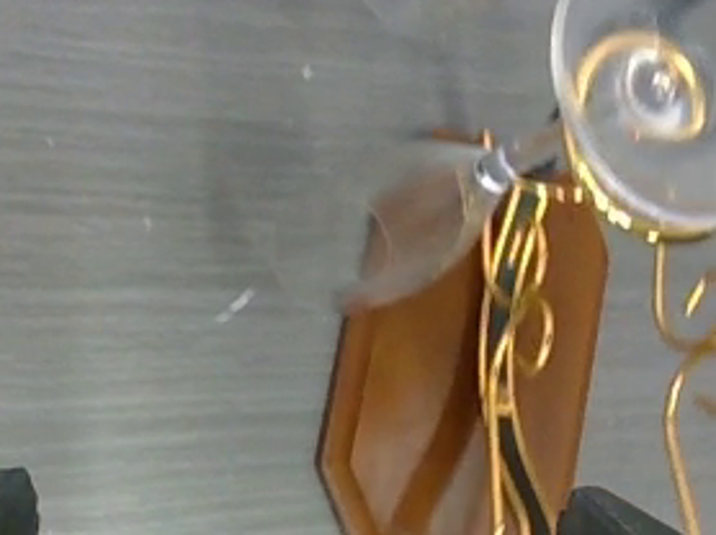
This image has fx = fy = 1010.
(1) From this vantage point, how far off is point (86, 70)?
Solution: Maybe 18.6 inches.
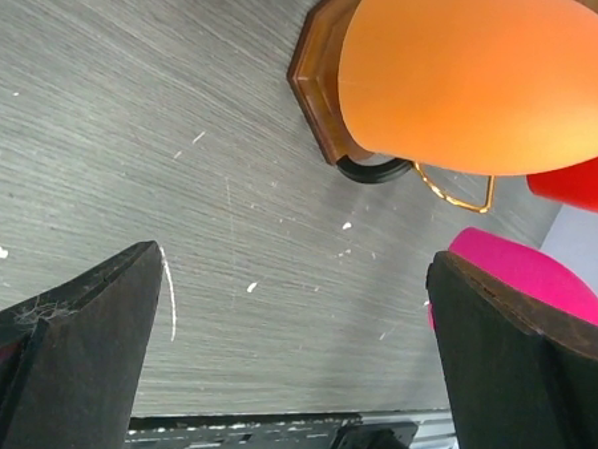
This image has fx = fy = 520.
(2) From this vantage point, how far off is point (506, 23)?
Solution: Maybe 6.8 inches.
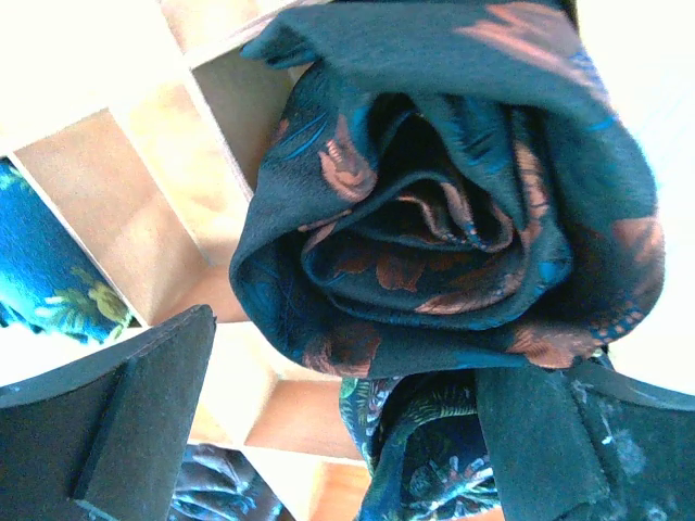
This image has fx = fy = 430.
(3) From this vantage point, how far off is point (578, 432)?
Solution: Maybe 3.0 inches.
